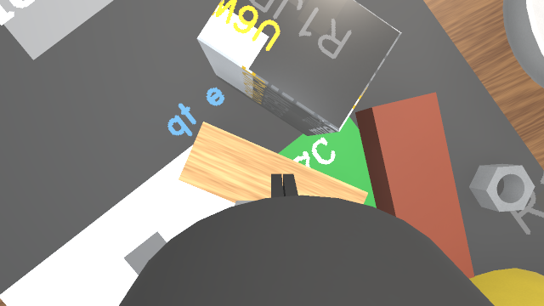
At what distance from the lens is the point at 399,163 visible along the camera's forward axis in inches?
5.95

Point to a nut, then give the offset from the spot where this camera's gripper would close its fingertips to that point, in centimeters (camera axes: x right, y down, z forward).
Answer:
(511,191), offset (13.9, 0.4, 3.9)

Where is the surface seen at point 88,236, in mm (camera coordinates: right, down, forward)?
(-104, 47, 166)

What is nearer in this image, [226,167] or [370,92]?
[226,167]

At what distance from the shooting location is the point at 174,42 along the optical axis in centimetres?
16.6

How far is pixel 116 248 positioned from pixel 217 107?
0.099 m

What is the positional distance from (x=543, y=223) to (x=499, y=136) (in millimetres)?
63

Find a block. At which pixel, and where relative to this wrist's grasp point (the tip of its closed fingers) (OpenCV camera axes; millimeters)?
(252,170), offset (-14, -10, 7)

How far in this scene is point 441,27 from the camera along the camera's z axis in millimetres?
176

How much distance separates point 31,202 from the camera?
16.3 cm

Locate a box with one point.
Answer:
(298, 56)

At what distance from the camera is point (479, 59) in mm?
178

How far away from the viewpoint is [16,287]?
0.164 m

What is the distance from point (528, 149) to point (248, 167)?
175mm

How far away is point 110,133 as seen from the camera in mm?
165

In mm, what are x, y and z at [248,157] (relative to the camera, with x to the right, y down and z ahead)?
(-11, 2, 143)

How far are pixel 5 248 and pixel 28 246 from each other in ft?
0.040

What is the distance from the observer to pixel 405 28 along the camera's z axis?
17.4 centimetres

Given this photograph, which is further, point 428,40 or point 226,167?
point 428,40
